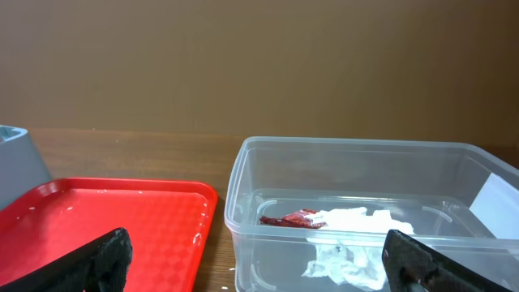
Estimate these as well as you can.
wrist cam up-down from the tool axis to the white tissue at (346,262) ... 6.2 inches down
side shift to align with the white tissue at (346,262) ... 3.7 inches to the right
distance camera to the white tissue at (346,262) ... 10.9 inches
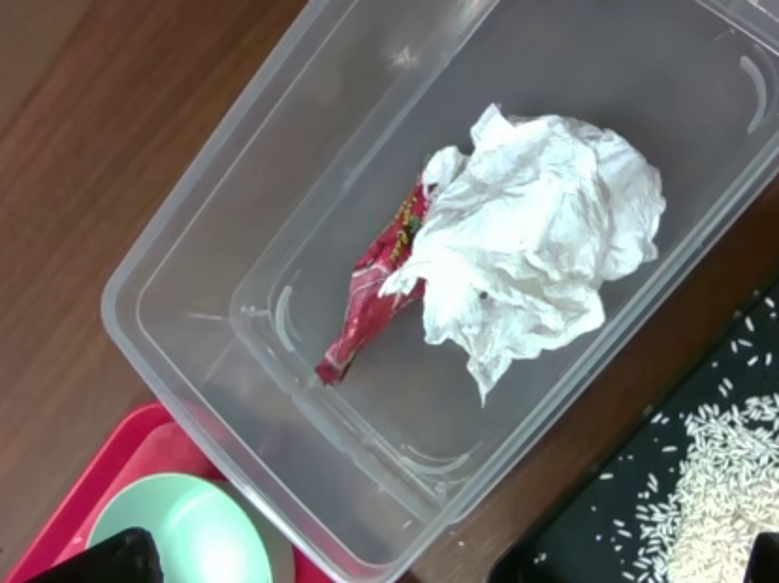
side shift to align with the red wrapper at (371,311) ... 1.8 inches to the left
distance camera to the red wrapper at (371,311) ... 12.9 inches
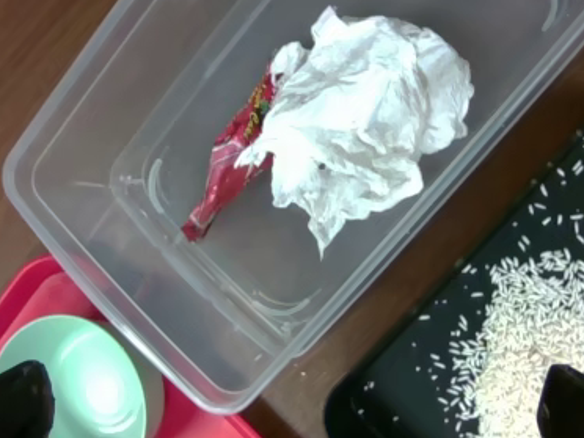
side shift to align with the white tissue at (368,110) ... 1.6 inches to the right
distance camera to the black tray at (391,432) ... 12.3 inches
